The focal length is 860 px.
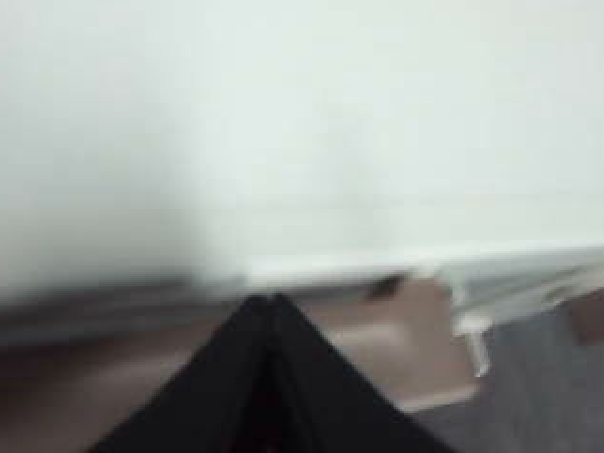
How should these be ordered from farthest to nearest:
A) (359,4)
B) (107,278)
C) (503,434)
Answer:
(503,434), (359,4), (107,278)

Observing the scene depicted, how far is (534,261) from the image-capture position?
0.688ft

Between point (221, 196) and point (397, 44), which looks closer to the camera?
point (221, 196)

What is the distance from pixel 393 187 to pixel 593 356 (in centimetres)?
38.8

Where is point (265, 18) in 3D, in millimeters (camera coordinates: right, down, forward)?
(-7, -43, 177)

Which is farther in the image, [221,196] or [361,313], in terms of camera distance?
[361,313]

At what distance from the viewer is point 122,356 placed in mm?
144

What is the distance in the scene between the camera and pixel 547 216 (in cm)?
20.2

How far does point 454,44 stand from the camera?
207mm

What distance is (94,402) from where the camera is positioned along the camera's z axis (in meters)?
0.14

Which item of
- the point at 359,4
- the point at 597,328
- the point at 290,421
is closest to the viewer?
the point at 290,421

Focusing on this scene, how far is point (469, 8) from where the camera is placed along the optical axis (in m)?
0.22

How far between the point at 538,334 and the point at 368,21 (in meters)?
0.35

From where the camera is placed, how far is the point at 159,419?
94 mm

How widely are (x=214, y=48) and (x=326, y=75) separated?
0.03 meters

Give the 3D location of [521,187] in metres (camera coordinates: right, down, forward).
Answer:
(0.050, -0.009, 0.200)

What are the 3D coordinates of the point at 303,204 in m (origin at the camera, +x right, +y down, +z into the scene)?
(0.000, -0.004, 0.165)

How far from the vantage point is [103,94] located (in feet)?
0.49

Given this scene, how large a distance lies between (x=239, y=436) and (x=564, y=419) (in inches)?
17.00

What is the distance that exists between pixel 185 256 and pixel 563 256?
10.3 centimetres

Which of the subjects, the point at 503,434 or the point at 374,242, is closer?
the point at 374,242

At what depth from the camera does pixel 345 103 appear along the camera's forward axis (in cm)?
18.0

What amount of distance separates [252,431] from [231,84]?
0.258 feet
